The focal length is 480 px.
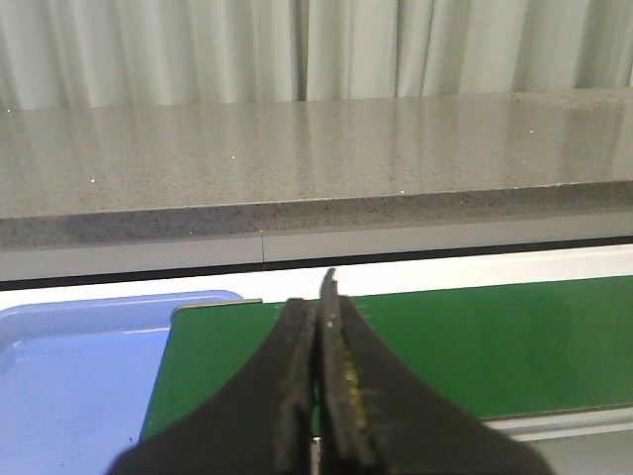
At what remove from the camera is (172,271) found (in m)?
0.614

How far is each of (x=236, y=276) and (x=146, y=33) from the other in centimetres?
66.8

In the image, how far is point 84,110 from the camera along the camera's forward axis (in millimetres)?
1081

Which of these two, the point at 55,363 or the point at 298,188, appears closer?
the point at 55,363

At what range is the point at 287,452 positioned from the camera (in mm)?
62

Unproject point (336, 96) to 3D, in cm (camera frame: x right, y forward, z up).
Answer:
(4.6, 115.4, 28.3)

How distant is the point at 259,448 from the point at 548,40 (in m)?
1.311

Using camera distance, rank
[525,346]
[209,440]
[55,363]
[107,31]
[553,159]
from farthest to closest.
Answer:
[107,31] > [553,159] > [55,363] > [525,346] > [209,440]

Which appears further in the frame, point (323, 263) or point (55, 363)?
point (323, 263)

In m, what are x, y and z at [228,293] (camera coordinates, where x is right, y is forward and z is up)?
(-0.094, 0.518, -0.083)

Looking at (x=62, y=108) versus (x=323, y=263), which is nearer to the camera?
(x=323, y=263)

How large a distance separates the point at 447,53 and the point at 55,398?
3.377ft

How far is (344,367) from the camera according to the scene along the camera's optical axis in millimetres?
83

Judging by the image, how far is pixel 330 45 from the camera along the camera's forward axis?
1.093m

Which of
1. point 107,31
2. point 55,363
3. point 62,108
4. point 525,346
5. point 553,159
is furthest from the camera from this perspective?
point 62,108

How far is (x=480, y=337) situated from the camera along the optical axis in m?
0.383

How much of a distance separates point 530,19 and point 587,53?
0.172 meters

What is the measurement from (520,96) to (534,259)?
63.5 centimetres

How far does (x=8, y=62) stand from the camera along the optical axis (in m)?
1.042

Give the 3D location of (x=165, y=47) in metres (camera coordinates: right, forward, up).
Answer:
(-0.321, 1.034, 0.357)

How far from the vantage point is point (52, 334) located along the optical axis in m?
0.496

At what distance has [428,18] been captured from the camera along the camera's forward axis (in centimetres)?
108.0

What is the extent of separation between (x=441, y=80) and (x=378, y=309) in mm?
869
